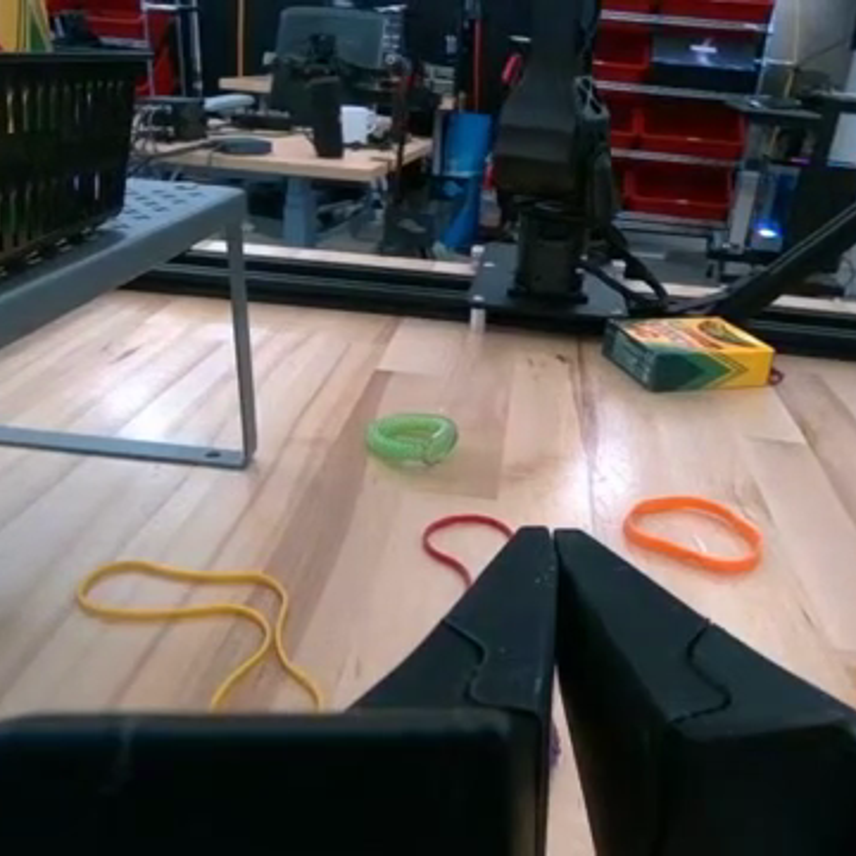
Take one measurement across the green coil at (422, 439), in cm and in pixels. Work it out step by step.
True size ~ 4.9 cm
Opposite edges: (367, 439), (457, 439)
Apparent size = 457 - 367 = 90 px
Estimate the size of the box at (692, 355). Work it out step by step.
True size ~ 11.5 cm
Opposite edges: (607, 355), (773, 355)
Apparent size = 773 - 607 = 166 px
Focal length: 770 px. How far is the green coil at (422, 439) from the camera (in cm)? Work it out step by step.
Depth = focal length * true size / apparent size = 770 * 4.9 / 90 = 41.9 cm
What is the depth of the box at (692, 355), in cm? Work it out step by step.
Depth = focal length * true size / apparent size = 770 * 11.5 / 166 = 53.3 cm
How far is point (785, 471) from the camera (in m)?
0.432
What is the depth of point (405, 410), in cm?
47.0
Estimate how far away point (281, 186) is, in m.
2.172
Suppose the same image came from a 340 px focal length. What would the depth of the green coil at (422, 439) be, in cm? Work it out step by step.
Depth = focal length * true size / apparent size = 340 * 4.9 / 90 = 18.5 cm
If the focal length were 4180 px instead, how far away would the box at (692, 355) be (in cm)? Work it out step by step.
Depth = focal length * true size / apparent size = 4180 * 11.5 / 166 = 289.6 cm
